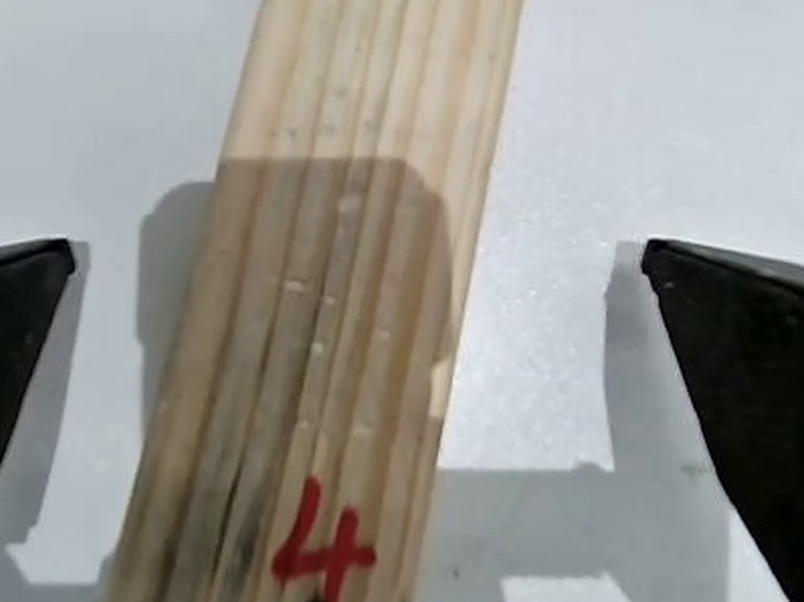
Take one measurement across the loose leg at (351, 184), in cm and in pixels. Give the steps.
Physical size ≈ 4.0 cm
Endpoints: (220, 159), (482, 209)
Size in the image = √((482 - 220)² + (209 - 159)²) = 267 px
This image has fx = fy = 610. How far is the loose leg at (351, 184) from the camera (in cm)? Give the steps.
Depth = focal length · physical size / size in the image = 610 · 4.0 / 267 = 9.1 cm
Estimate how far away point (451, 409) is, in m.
0.104
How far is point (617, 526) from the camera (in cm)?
10.0
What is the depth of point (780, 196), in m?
0.108
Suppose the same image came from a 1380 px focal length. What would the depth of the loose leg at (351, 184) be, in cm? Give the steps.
Depth = focal length · physical size / size in the image = 1380 · 4.0 / 267 = 20.7 cm
